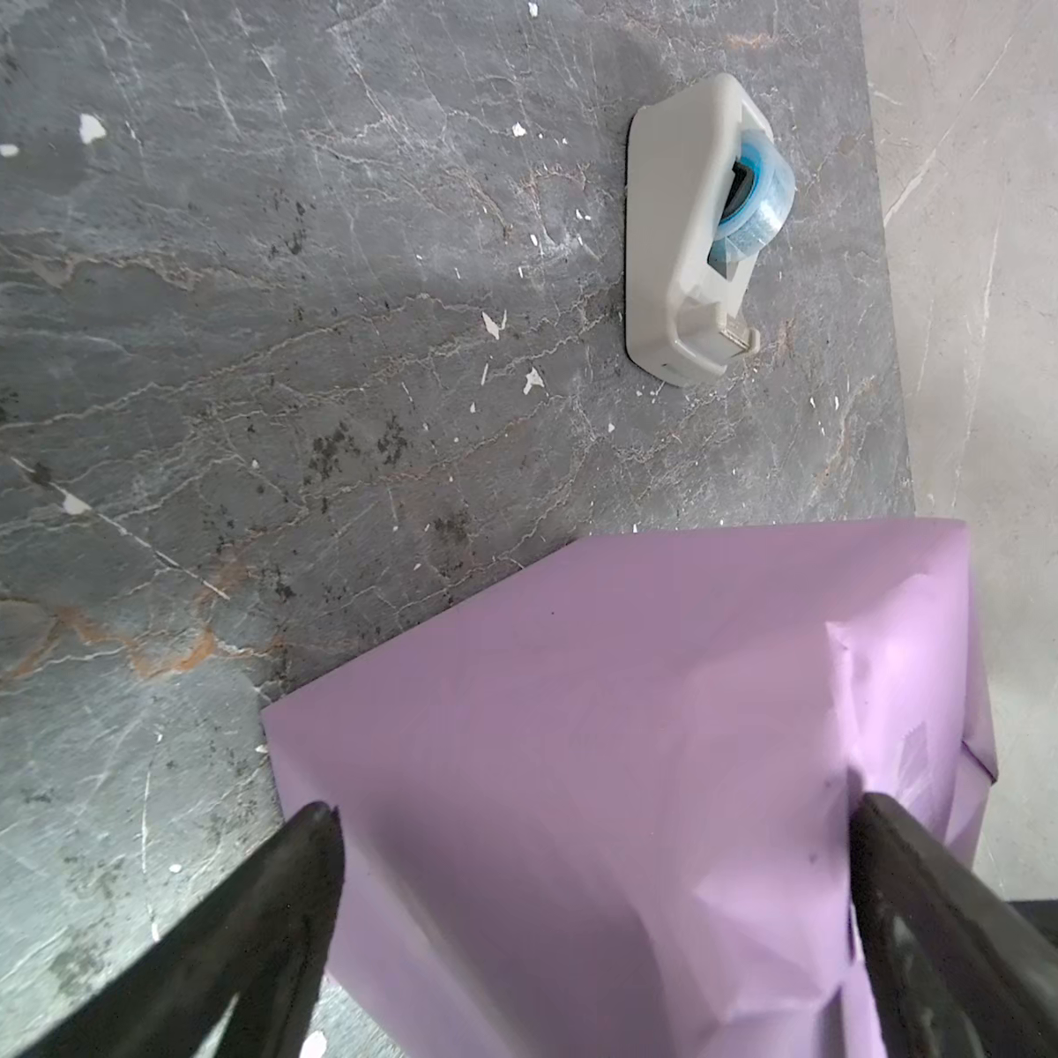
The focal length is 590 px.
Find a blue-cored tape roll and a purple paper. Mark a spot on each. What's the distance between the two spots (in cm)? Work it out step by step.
Blue-cored tape roll: at (764, 182), depth ≈ 24.7 cm
Purple paper: at (593, 765), depth ≈ 8.5 cm
Difference in the image plane ≈ 17.6 cm
Depth difference = 24.7 − 8.5 = 16.2 cm
Straight-line distance = √(difference in the image plane² + depth difference²) = √(17.6² + 16.2²) = 23.9 cm
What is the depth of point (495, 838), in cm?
8.5
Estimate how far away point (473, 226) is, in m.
0.207
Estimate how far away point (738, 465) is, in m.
0.336
